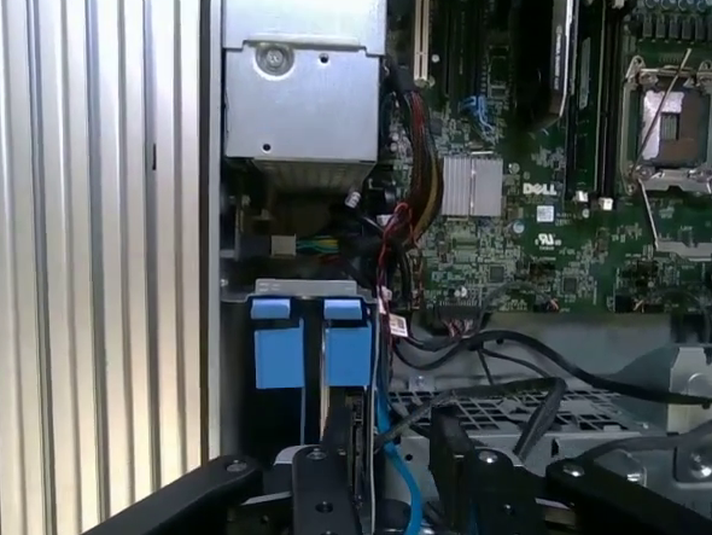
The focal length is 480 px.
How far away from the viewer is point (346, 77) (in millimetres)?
197

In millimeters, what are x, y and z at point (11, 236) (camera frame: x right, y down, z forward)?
(-248, -23, 338)

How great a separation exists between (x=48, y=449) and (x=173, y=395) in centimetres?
9.8

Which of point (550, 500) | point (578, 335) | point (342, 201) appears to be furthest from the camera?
point (578, 335)

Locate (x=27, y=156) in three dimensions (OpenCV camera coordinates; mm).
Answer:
(-234, -79, 336)

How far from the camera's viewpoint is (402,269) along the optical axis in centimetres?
28.5

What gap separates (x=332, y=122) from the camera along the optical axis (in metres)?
0.197

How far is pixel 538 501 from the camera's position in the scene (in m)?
0.105

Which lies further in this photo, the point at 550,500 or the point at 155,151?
the point at 155,151

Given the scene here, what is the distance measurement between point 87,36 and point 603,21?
36.9cm

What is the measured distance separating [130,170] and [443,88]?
9.21 inches

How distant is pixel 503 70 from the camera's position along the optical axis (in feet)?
1.144

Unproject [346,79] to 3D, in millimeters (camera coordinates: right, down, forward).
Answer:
(-4, -77, 197)

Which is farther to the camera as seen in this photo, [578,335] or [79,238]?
[578,335]

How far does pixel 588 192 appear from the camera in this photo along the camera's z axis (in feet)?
1.111

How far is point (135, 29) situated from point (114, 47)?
0.020m

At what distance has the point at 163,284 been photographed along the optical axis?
1.162 ft

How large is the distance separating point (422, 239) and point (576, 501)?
25.5 cm

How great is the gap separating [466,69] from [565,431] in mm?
254

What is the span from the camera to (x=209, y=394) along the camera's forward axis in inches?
7.68

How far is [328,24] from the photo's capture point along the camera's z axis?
0.196 m

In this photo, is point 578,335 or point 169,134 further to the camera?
point 578,335

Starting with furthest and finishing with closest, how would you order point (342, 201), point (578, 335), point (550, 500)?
point (578, 335) > point (342, 201) > point (550, 500)
